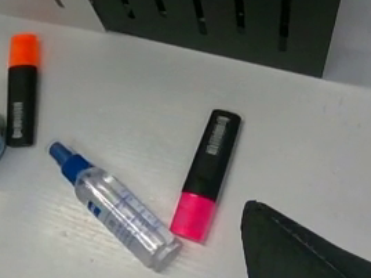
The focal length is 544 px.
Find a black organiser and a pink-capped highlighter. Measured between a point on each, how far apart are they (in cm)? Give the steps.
Black organiser: at (204, 17), depth ~ 39.9 cm
Pink-capped highlighter: at (204, 176), depth ~ 41.2 cm
Difference in the image plane ~ 11.8 cm
Depth difference = 41.2 - 39.9 = 1.3 cm
Distance = sqrt(difference in the image plane**2 + depth difference**2) = sqrt(11.8**2 + 1.3**2) = 11.9 cm
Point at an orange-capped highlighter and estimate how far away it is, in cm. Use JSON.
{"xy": [21, 87], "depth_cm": 48.1}
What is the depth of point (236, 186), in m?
0.419
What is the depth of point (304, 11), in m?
0.345
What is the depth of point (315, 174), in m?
0.406
